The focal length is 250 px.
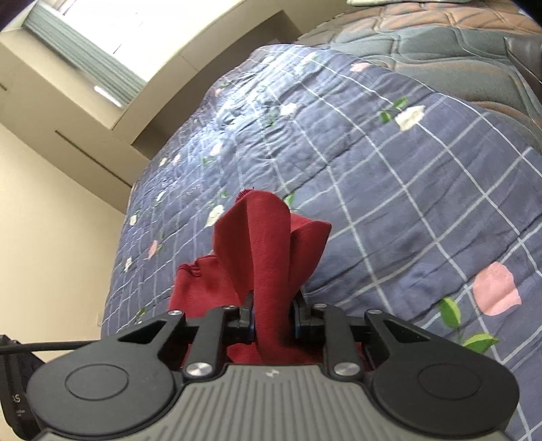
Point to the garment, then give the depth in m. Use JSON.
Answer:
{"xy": [267, 251], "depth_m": 0.117}

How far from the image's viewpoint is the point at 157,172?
0.92 meters

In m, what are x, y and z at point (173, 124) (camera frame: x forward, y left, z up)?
(1.824, 0.831, 0.925)

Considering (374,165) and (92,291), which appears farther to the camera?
(92,291)

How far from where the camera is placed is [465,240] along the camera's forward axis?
16.7cm

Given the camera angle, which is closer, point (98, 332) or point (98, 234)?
point (98, 332)

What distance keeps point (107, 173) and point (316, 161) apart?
1.82 m

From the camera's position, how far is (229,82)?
84.8 centimetres

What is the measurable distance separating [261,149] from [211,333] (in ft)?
1.33

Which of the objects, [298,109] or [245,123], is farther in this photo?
[245,123]

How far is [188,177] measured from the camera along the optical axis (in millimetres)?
651

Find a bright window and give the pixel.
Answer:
(112,31)

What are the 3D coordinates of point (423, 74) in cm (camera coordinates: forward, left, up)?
(32.5, -27.1, 29.2)

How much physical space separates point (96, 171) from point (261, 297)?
78.40 inches

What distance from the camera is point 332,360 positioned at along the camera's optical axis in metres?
0.06

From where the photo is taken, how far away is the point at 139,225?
0.74 meters

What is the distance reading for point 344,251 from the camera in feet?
0.78

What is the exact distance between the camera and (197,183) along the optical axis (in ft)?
1.93

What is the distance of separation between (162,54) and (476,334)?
242.1 cm
